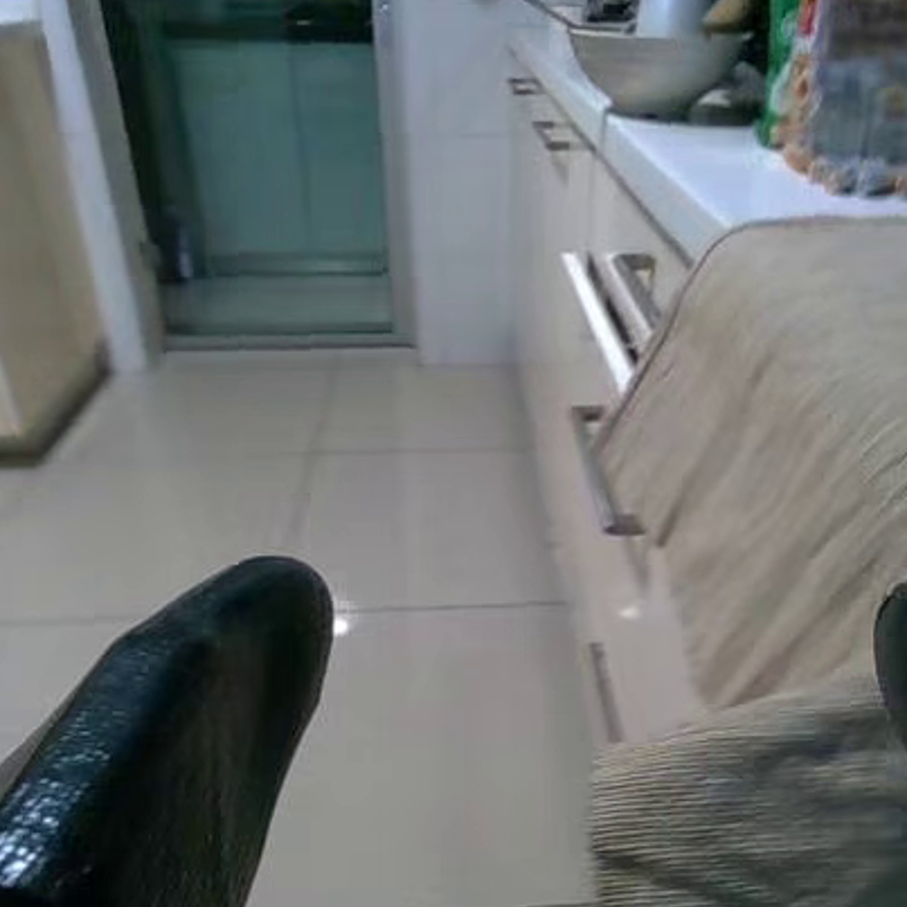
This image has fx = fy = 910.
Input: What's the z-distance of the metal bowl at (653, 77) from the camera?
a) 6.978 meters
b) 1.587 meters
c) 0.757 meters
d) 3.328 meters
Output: c)
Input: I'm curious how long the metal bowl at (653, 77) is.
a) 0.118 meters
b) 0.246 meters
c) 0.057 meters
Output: a)
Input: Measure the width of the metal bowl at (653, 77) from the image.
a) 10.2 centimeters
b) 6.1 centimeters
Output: b)
